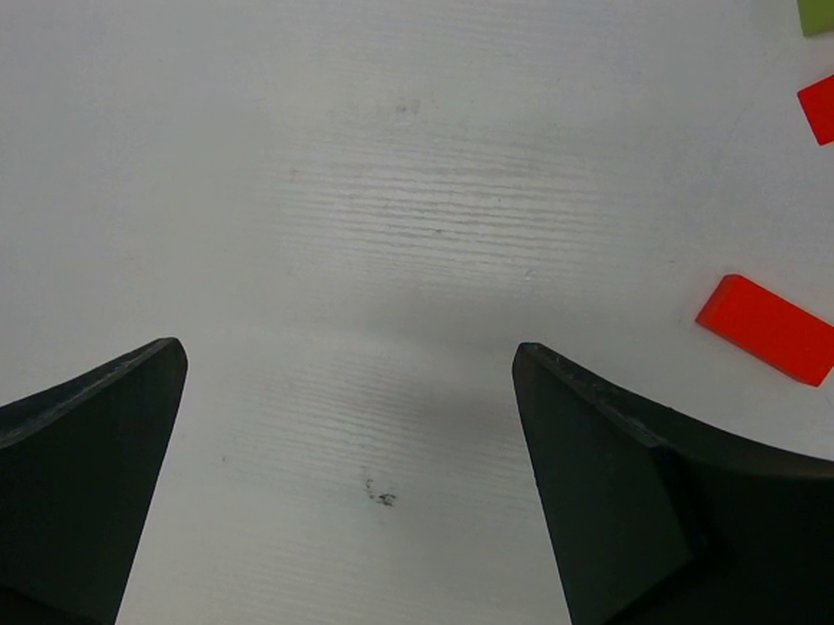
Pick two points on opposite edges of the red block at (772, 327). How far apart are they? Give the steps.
Actual span: about 2.6 cm
Endpoints: (756, 358), (787, 301)
Span in pixels = sqrt((787 - 756)^2 + (358 - 301)^2) = 65 px
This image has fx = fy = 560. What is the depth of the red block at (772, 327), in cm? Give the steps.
Depth = focal length * actual span / span in pixels = 560 * 2.6 / 65 = 22.4 cm
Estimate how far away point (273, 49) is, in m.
0.274
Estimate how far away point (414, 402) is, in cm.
26.5
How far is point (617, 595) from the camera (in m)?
0.089
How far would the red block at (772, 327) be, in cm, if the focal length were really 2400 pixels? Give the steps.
Depth = focal length * actual span / span in pixels = 2400 * 2.6 / 65 = 96.0 cm
